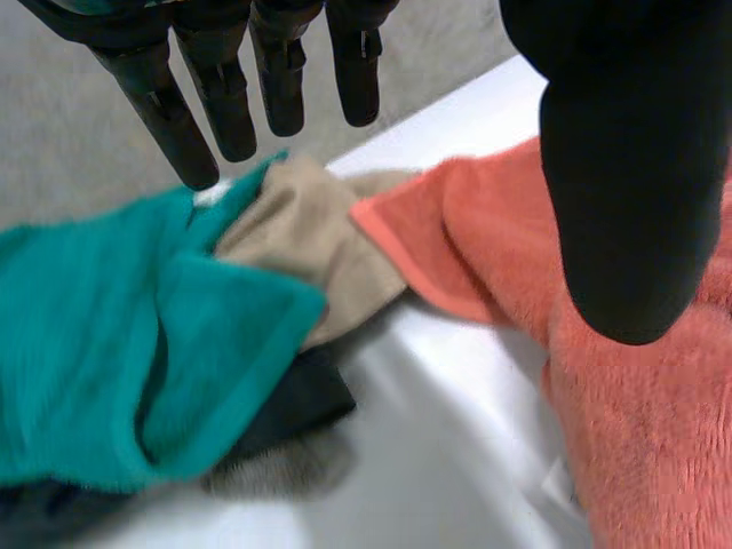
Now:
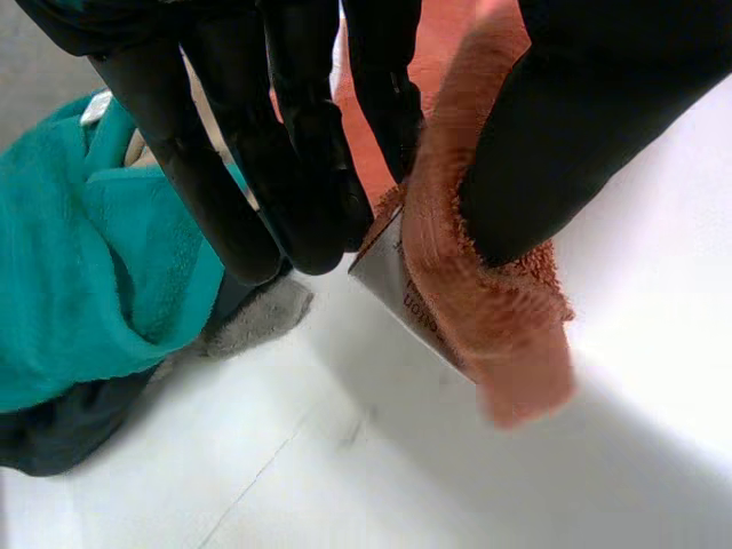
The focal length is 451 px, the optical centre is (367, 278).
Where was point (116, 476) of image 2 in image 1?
out of view
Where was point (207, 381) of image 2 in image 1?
[196, 526]
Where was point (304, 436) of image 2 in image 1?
out of view
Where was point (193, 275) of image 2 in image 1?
[230, 393]
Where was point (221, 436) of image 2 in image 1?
out of view
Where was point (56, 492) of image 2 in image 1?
out of view
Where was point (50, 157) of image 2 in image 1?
[150, 226]
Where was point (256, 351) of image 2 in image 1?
[264, 511]
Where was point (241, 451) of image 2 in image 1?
out of view
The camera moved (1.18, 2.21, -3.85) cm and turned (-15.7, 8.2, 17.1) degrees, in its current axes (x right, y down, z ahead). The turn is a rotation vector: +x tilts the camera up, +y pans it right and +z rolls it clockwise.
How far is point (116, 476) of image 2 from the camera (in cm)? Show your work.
Match in image 1: out of view, so can't triangulate
Depth by eye ~ 28.0 cm
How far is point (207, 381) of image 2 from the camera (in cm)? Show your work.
Match in image 1: (196, 526)
Lens distortion: small
Without the rotation = (196, 526) rotated by (15.7, -8.2, -17.1) degrees = (203, 437)
Parallax in y = 437 - 381 = 56 px
Pixels from centre = 437 - 278 = 159 px
Depth = (focal length * move down - pixels from centre * move ahead) / parallax = (451 * 2.21 - 159 * (-3.85)) / 56 = (996.71 - (-612.15)) / 56 = 1608.86 / 56 = 28.7 cm
